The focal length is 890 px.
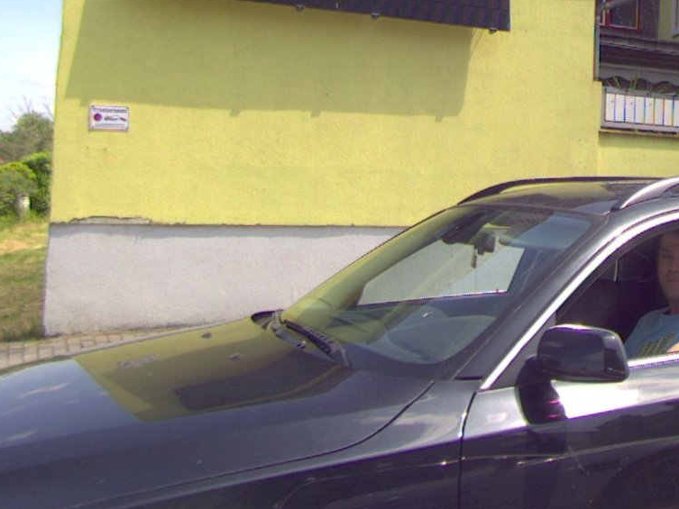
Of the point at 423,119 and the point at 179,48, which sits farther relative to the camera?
the point at 423,119

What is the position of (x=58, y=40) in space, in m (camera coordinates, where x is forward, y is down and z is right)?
(7.79, -1.71, -2.26)

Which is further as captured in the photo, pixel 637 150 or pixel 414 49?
pixel 637 150

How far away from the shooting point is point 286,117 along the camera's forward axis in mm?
8280

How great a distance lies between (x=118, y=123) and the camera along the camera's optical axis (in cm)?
795

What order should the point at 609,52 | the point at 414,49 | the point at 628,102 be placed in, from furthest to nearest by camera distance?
the point at 609,52
the point at 628,102
the point at 414,49

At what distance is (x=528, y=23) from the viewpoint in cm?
881

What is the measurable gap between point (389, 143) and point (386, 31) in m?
1.03

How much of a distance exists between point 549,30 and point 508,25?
1.64 feet

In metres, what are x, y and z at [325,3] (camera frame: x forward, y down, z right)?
(8.07, -2.19, -0.12)

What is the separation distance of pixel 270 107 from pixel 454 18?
1912 mm

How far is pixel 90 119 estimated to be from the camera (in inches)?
311

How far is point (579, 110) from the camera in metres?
9.04

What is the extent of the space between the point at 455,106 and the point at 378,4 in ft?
4.08

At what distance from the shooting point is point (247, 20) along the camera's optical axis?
8.11m

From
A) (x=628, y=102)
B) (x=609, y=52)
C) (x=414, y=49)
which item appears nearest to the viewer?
(x=414, y=49)

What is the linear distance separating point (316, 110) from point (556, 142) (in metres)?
2.55

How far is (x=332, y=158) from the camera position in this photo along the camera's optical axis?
27.6ft

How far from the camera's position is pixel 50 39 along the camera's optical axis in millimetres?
7720

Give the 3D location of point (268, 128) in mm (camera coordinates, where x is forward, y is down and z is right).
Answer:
(8250, -1096, -617)

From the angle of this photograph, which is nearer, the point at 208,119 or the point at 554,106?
the point at 208,119

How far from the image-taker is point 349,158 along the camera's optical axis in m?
8.46

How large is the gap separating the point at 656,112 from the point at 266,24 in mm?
4367
